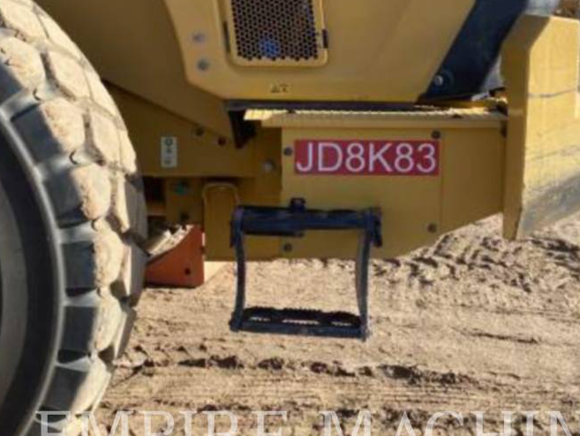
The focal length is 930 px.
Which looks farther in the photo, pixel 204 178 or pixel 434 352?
pixel 434 352

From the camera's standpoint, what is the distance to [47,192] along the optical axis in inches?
89.2

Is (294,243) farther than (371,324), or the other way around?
(371,324)

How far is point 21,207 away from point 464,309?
8.70 feet

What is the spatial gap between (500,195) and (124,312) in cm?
120

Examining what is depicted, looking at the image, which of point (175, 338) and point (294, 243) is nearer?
point (294, 243)

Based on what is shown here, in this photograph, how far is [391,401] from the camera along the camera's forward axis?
3529 mm

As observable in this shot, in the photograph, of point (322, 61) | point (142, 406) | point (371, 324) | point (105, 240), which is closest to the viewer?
point (105, 240)

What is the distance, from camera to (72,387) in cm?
238

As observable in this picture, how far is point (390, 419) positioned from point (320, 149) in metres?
1.12

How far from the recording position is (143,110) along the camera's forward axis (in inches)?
123

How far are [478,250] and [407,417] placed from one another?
206cm

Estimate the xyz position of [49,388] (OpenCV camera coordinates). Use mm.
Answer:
(-593, 422, 2367)

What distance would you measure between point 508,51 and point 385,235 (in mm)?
686

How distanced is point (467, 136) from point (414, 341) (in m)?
1.46

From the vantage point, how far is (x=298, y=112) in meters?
2.88

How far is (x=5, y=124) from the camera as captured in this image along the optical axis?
2240 millimetres

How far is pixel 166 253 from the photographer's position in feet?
12.3

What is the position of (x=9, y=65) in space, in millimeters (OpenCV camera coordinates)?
(-671, -366, 2271)

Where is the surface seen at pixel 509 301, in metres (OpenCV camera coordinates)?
(1.09, 0.41, 4.55)

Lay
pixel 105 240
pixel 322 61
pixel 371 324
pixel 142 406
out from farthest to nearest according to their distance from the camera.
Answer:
pixel 371 324
pixel 142 406
pixel 322 61
pixel 105 240

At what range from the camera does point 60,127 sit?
90.4 inches

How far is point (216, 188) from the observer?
3.21 m
